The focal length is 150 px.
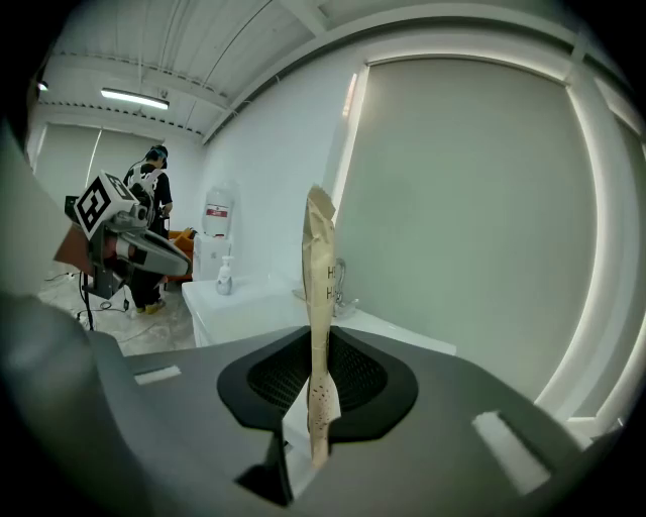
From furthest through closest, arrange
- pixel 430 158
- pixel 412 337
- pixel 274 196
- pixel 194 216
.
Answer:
pixel 194 216 → pixel 274 196 → pixel 430 158 → pixel 412 337

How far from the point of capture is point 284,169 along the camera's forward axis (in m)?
0.90

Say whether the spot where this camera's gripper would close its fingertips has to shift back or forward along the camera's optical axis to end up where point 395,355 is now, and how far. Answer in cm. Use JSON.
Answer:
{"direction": "back", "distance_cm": 4.3}

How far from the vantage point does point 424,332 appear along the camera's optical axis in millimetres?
589

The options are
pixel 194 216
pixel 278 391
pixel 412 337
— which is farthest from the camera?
pixel 194 216

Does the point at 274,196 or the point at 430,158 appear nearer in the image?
the point at 430,158

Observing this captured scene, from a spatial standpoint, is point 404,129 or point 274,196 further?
point 274,196

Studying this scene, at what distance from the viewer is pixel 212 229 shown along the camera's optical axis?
48.09 inches

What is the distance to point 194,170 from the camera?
2.63m

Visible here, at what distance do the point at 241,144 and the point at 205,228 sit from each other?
100.4 cm

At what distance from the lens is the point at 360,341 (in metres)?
0.08

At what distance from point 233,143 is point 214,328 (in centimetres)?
215.8

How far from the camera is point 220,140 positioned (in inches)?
76.50

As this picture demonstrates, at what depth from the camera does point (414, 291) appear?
629mm

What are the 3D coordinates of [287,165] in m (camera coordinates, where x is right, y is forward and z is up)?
(-0.244, 0.886, 0.572)

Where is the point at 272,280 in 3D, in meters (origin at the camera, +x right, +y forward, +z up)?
(-0.313, 0.861, -0.157)

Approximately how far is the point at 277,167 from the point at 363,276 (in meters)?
0.91

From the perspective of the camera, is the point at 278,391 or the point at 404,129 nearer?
the point at 278,391

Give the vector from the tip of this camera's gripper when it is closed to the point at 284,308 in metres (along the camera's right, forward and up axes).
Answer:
(-0.174, 0.531, -0.190)

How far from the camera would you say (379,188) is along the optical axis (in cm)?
72.6

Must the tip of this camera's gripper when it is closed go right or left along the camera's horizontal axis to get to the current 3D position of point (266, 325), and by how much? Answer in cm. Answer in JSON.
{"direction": "left", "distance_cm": 20.6}

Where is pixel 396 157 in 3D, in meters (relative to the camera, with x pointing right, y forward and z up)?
(0.369, 0.670, 0.502)

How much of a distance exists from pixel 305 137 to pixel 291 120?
30.6cm

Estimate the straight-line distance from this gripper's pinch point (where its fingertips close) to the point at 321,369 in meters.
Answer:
0.03

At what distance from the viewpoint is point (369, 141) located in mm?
747

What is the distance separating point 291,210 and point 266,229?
24.7cm

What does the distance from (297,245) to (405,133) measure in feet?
2.80
